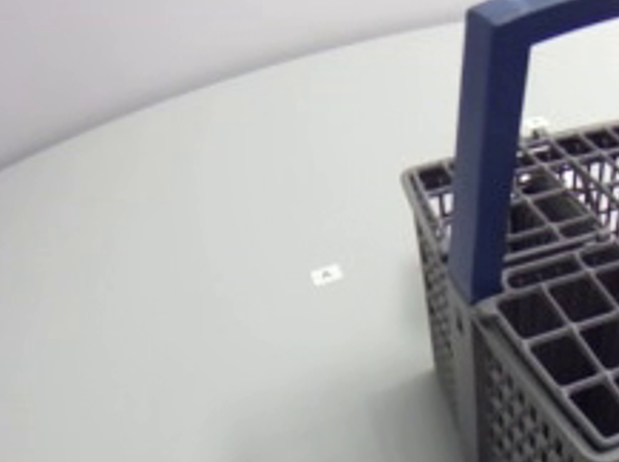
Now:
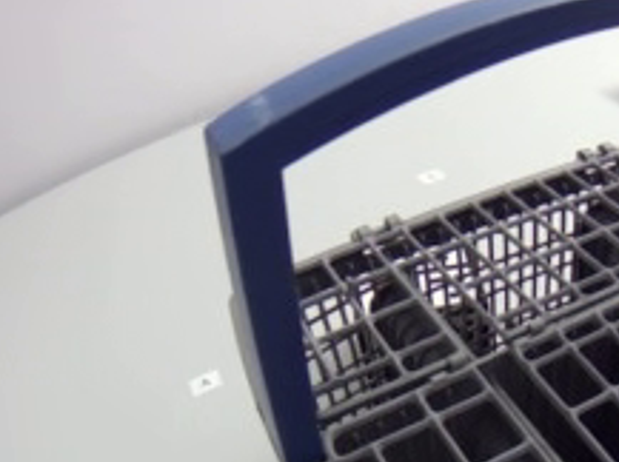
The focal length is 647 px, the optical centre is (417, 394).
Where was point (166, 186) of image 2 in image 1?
[282, 107]
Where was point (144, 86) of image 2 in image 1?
[261, 15]
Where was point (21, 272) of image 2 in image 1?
[134, 171]
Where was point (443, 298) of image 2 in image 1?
[584, 194]
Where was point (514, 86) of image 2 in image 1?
[612, 53]
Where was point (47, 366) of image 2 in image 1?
[165, 252]
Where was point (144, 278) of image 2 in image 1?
[263, 183]
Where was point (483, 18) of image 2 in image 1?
out of view
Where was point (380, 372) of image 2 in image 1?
[541, 236]
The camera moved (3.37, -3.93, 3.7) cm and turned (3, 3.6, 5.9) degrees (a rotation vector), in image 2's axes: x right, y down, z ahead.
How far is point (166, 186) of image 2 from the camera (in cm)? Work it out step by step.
In image 1: (282, 107)
Lens distortion: too large to triangulate
Estimated depth ≈ 51.3 cm
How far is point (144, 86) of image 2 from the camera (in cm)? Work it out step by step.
In image 1: (261, 15)
Lens distortion: too large to triangulate
Estimated depth ≈ 55.5 cm
